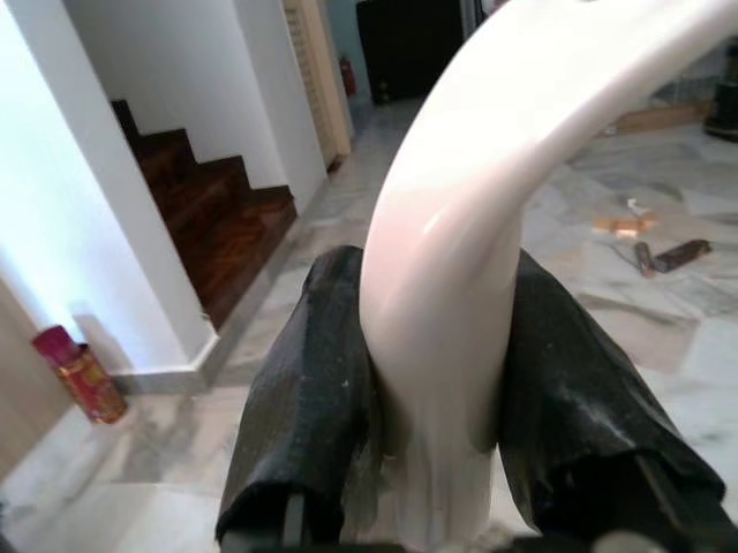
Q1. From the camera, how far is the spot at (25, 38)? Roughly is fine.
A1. 35 inches

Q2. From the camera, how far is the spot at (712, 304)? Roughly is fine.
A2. 46 inches

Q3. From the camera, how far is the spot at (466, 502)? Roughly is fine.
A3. 3 inches

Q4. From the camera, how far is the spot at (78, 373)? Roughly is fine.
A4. 46 inches

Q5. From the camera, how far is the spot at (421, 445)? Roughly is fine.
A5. 3 inches

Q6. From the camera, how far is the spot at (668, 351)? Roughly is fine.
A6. 42 inches

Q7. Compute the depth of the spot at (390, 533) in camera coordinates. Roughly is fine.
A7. 3 inches

